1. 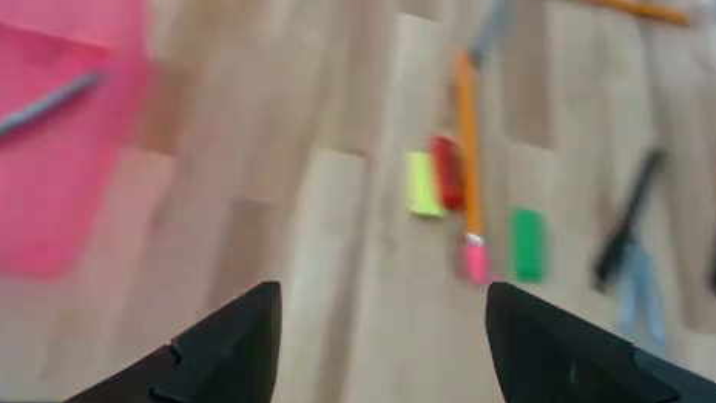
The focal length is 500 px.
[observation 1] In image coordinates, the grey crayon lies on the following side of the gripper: left.
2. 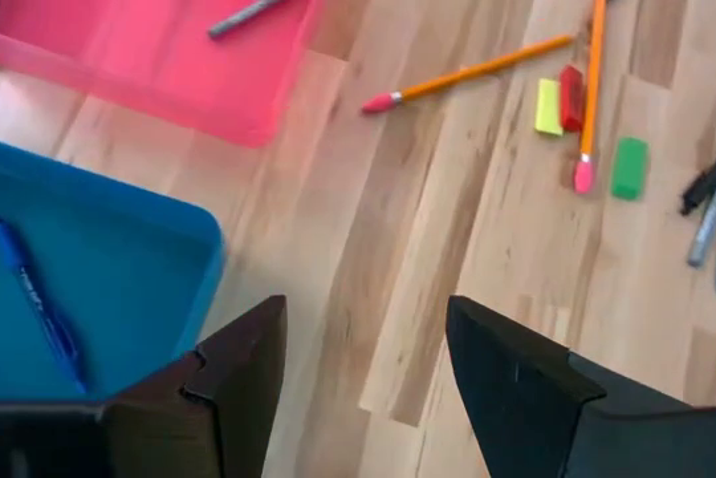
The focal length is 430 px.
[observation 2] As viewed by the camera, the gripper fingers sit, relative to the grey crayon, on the left.
